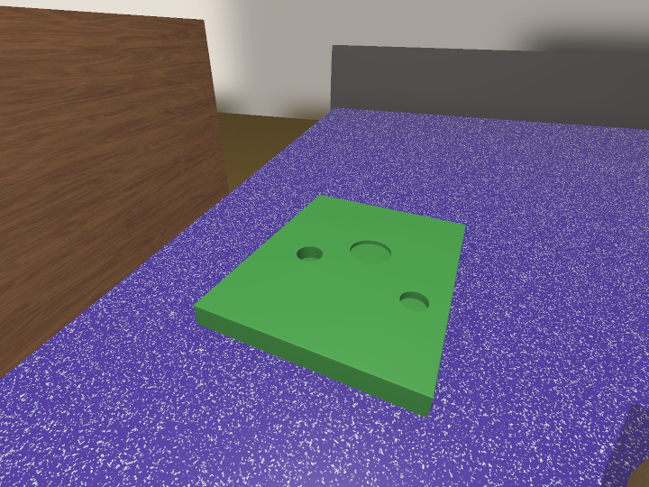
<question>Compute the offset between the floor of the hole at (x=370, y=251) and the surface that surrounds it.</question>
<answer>approximately 0.3 centimetres</answer>
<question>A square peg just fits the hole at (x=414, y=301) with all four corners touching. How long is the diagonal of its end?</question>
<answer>approximately 1.8 centimetres</answer>
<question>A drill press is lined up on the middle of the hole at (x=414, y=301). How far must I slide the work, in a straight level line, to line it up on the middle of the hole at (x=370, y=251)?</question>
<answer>approximately 6.0 centimetres</answer>
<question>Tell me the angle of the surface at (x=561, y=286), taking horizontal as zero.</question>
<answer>approximately 0 deg</answer>
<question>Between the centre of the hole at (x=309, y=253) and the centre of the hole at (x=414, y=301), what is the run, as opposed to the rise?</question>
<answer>approximately 8.5 centimetres</answer>
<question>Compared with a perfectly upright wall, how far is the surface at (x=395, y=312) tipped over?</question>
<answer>approximately 90 deg</answer>
